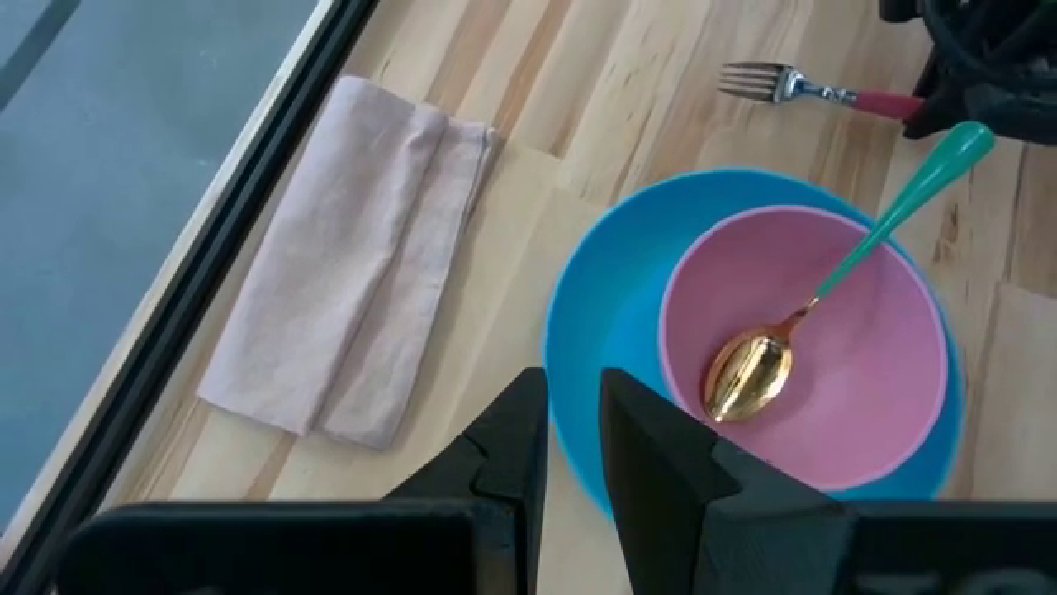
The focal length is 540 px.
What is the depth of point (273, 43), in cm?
138.2
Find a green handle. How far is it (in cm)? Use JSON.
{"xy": [966, 142], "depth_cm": 25.8}
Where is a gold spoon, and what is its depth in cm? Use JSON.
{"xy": [747, 374], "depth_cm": 31.6}
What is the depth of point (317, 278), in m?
0.356
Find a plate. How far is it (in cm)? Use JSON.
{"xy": [600, 328], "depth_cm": 35.7}
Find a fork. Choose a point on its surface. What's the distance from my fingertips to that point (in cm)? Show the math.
Where the fingertips would meet: at (582, 396), depth ~ 11.0 cm
Fork: at (762, 81), depth ~ 40.8 cm
Forward = object depth - fingertip depth = 40.8 - 11.0 = 29.8 cm
Right of the fingertips ~ 16.6 cm
Down from the fingertips ~ -18.9 cm
Distance = sqrt(forward**2 + right**2 + down**2) = sqrt(29.8**2 + 16.6**2 + (-18.9)**2) = 39.0 cm
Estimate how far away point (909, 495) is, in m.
0.307
